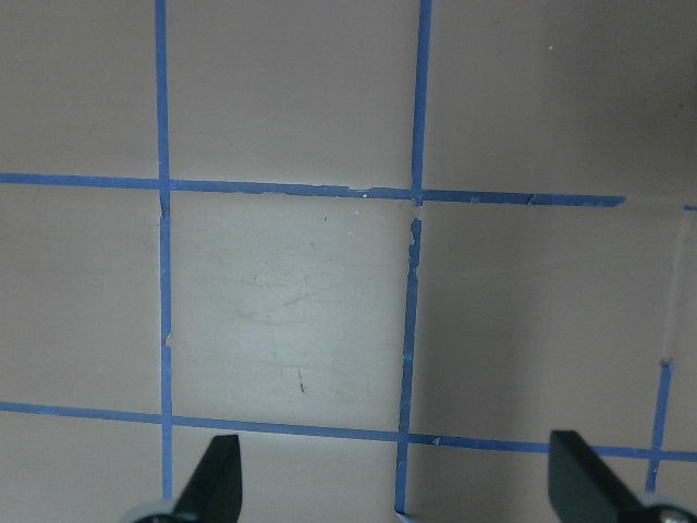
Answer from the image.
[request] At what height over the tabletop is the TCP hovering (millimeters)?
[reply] 319 mm
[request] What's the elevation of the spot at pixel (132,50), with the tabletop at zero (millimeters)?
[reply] 0 mm
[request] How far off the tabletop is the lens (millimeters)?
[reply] 469 mm
